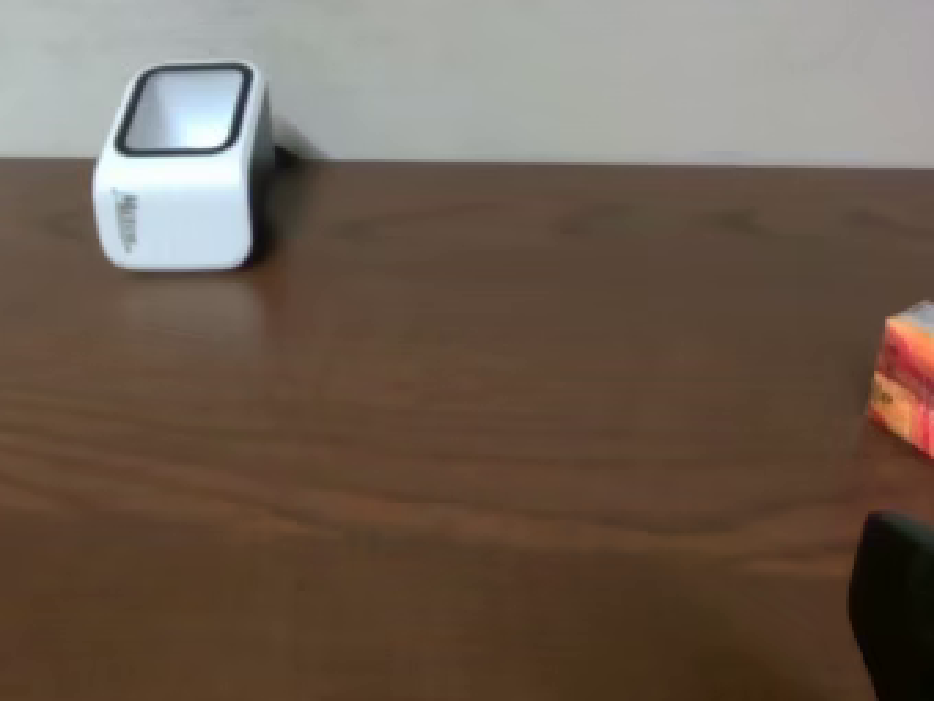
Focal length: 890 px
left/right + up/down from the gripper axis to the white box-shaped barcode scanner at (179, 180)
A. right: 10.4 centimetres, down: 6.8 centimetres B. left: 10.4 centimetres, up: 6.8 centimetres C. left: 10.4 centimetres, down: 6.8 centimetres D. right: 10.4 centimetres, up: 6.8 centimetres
C.
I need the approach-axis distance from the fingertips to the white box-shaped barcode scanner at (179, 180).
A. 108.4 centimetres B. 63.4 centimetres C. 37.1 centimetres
C.
